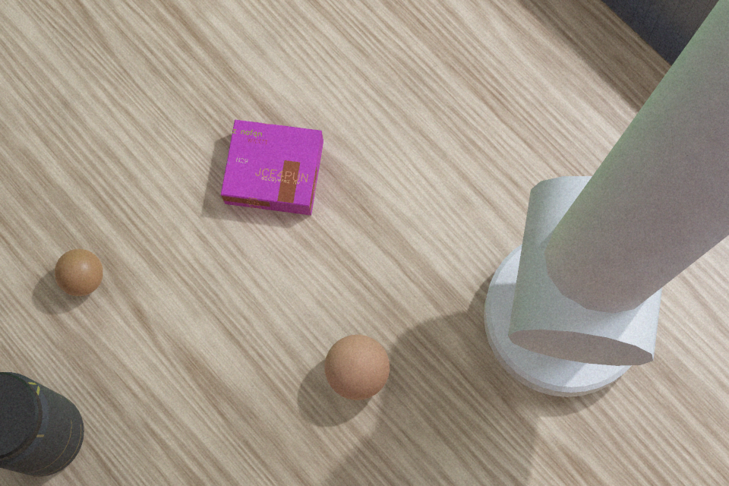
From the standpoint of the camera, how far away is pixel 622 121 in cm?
112.7

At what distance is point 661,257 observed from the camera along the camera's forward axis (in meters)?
0.705

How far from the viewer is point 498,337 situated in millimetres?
1040

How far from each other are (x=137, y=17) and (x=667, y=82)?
708mm

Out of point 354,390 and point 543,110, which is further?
point 543,110

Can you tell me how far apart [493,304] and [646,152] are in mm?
446

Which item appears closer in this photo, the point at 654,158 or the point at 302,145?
the point at 654,158

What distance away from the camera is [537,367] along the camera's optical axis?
1.032 metres

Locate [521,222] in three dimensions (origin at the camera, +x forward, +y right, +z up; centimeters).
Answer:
(110.4, 14.4, 1.9)

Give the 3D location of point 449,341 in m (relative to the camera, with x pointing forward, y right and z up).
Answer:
(1.077, 0.076, -0.088)

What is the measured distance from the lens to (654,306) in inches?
34.79

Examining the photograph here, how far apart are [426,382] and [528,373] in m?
0.093

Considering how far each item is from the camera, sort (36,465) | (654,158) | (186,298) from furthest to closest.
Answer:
(186,298) > (36,465) > (654,158)

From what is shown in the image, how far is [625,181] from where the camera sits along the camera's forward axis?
0.659 metres

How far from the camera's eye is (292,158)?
1096 millimetres

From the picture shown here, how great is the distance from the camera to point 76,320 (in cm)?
109.3

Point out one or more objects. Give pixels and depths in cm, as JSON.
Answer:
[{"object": "ball", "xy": [357, 367], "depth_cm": 101.6}]

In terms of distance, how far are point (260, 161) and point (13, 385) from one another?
0.302 meters
